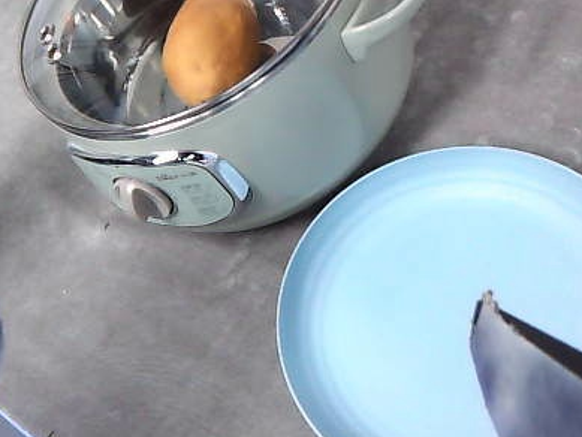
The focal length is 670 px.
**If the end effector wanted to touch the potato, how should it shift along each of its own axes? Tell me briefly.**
That's 0.7 inches left, 0.1 inches up and 12.8 inches forward.

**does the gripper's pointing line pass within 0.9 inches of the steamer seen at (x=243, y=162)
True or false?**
false

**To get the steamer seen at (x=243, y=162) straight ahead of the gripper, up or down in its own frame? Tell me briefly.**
Shift down.

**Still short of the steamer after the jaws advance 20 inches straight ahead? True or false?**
false

